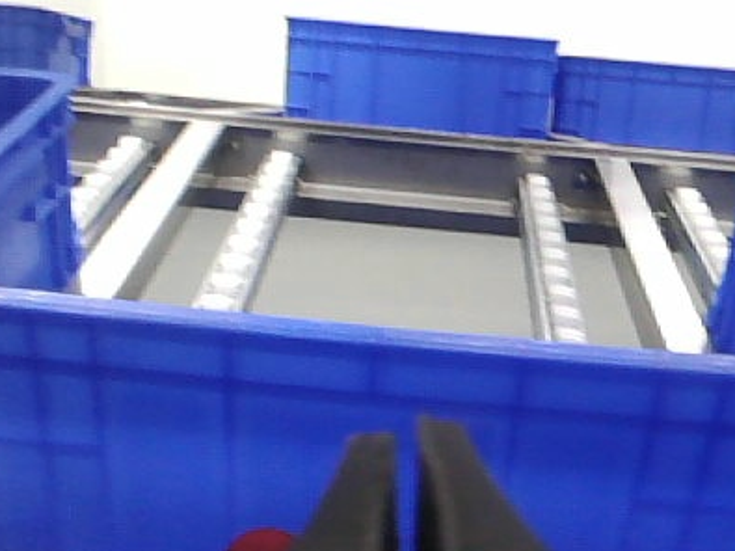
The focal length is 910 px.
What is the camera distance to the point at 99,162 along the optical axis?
1103 millimetres

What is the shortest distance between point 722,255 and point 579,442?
0.549 meters

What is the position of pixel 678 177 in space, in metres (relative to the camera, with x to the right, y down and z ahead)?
(0.368, -0.116, 1.075)

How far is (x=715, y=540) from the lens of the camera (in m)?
0.465

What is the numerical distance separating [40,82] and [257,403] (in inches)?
16.46

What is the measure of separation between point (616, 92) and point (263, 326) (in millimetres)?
1511

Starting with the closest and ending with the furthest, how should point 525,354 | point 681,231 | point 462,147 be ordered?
point 525,354, point 681,231, point 462,147

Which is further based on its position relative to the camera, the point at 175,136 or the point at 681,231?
the point at 175,136

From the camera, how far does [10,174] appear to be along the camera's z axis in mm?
618

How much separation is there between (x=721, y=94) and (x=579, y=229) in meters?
0.866

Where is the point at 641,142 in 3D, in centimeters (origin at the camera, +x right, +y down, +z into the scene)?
(54.8, -26.7, 181.9)

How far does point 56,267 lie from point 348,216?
46.3 cm

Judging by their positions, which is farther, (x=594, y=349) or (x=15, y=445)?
(x=15, y=445)

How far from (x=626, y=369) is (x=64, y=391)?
269mm

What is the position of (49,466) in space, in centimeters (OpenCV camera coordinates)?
(-16.2, 9.7, 47.8)

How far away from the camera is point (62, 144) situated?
27.97 inches

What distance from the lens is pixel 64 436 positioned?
0.467 metres

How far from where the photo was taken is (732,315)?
0.698m

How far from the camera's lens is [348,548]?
0.085 meters

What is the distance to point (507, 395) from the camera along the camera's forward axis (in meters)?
0.432

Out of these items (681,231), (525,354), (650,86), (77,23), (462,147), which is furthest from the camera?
(77,23)

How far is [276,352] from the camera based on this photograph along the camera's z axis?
432 millimetres

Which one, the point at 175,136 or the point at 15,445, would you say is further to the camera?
the point at 175,136
